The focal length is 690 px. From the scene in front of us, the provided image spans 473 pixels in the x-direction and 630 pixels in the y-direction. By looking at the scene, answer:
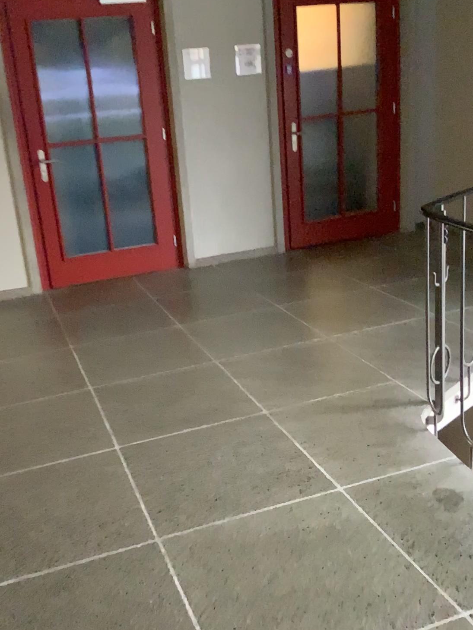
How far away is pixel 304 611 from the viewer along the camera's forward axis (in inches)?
78.1

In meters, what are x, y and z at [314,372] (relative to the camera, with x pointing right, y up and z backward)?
(0.39, -0.29, -3.52)

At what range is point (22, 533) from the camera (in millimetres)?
2381

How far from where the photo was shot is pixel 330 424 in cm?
300

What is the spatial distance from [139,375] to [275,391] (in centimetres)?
75

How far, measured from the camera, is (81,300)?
4.92 meters

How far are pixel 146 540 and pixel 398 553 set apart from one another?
811 mm

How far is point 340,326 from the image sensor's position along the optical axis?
4109 millimetres

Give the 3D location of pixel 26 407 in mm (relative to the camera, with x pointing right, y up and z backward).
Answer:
(-1020, -452, -3327)

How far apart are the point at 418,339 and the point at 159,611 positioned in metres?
2.34

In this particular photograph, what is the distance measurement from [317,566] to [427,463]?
2.38 feet

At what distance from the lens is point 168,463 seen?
9.13ft

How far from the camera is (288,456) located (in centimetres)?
278

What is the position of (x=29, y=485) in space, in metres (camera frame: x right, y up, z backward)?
(-0.80, -0.66, -2.67)

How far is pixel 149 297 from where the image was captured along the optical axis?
488 centimetres

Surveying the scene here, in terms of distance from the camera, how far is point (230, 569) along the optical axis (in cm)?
216

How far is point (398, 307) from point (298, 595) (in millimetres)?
2628
